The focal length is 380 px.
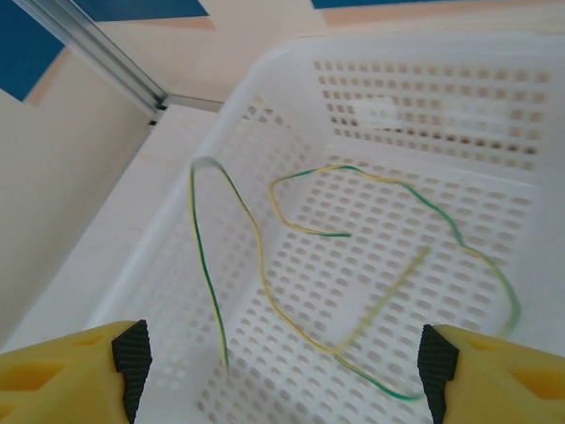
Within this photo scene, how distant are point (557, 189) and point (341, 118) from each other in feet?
0.556

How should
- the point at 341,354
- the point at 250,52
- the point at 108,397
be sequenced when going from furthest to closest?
the point at 250,52 > the point at 341,354 > the point at 108,397

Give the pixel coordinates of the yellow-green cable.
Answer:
(302,229)

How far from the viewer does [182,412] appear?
12.35 inches

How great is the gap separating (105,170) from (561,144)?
23.32 inches

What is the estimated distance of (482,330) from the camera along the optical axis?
0.238 metres

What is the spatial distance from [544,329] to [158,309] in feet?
0.845

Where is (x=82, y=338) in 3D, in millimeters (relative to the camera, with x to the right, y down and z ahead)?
(-42, 27, 80)

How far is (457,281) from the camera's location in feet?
0.848

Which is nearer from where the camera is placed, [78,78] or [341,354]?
[341,354]

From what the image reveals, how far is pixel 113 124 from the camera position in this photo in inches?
23.38

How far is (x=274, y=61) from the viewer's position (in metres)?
0.309

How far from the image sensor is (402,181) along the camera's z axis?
12.23 inches

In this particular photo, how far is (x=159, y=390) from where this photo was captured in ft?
0.991

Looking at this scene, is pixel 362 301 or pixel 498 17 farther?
pixel 362 301

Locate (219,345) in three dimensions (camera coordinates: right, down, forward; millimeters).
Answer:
(-55, 115, 326)

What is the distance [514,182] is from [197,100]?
0.419m

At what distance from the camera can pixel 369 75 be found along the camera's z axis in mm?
278
